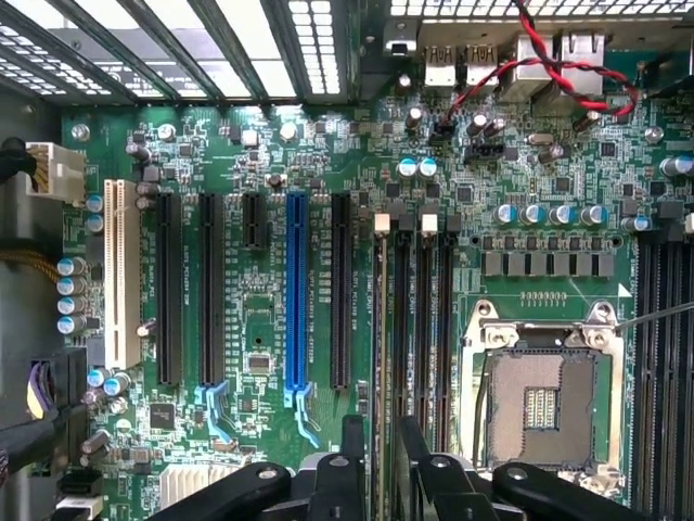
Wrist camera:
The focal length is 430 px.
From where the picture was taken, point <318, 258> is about 20.5 cm away.
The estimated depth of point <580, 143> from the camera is 20.0 cm.
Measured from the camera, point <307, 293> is 20.6 cm away.
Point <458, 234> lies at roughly 19.0 cm from the camera.
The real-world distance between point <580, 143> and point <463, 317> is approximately 9.9 cm.
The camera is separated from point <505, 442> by 20.4 cm.
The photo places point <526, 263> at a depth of 19.9 cm.
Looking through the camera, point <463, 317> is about 20.4 cm away.
